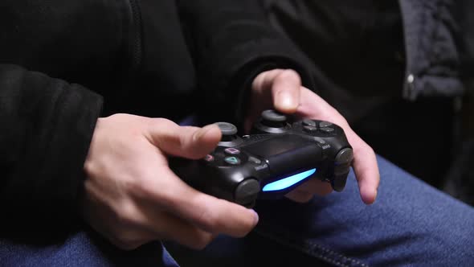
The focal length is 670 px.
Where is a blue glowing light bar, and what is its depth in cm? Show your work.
Pixel: (288, 181)
Edge pixels: (262, 190), (315, 170)
Size in the image = √((315 − 262)² + (190 − 170)²) = 57 px
True size ≈ 4.1 cm
Distance from the camera = focal length × true size / size in the image = 670 × 4.1 / 57 = 48.2 cm
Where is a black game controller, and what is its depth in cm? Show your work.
Pixel: (269, 160)
Edge pixels: (177, 174), (351, 147)
Size in the image = √((351 − 177)² + (174 − 147)²) = 176 px
True size ≈ 12.6 cm
Distance from the camera = focal length × true size / size in the image = 670 × 12.6 / 176 = 48.0 cm
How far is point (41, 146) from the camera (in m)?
0.451
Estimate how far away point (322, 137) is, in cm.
51.1
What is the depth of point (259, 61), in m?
0.635
